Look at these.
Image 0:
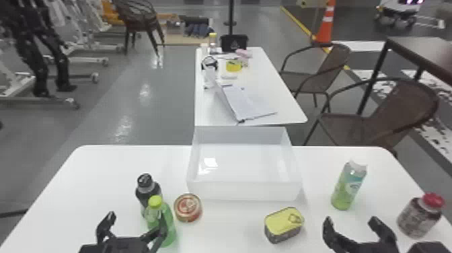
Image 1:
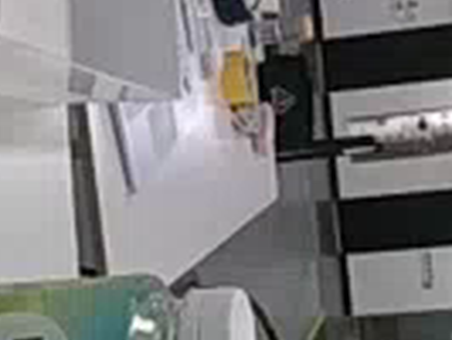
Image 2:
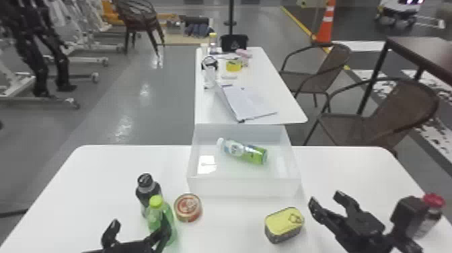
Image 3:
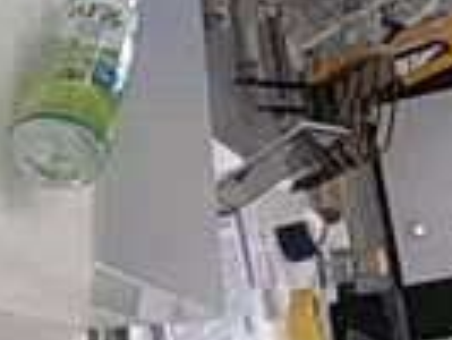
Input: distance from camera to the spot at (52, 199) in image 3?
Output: about 48.8 centimeters
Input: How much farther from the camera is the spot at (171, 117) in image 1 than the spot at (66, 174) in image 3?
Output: 70.3 centimeters
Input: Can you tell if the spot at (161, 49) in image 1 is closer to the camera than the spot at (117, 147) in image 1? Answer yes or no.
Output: yes
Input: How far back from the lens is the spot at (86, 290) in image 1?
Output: about 27.7 centimeters
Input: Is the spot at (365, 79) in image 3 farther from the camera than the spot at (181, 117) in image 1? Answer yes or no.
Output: yes
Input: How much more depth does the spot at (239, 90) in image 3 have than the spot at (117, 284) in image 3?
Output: about 377.8 centimeters
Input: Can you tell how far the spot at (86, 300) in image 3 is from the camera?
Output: about 39.9 centimeters
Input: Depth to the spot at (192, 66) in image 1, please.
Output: about 128.0 centimeters
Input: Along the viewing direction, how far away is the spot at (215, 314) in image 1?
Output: about 26.5 centimeters
